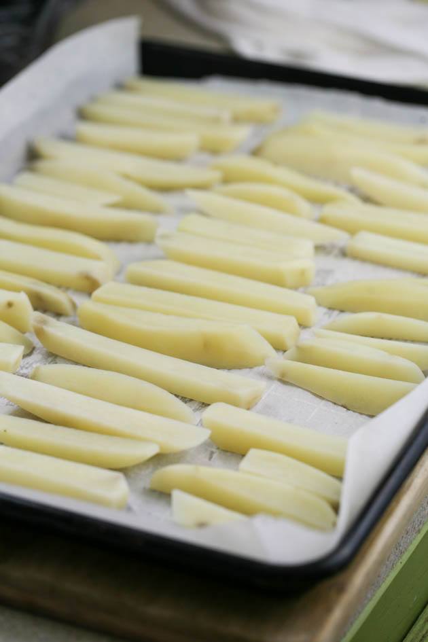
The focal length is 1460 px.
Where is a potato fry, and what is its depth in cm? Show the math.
Location: (147, 365)
Opposite edges: (34, 330), (259, 397)
Size in pixels = √((259 - 34)² + (397 - 330)²) = 235 px
True size ≈ 9.5 cm
Distance from the camera = focal length × true size / size in pixels = 1460 × 9.5 / 235 = 59.0 cm
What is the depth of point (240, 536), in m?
0.483
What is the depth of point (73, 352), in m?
0.607
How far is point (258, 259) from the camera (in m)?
0.681
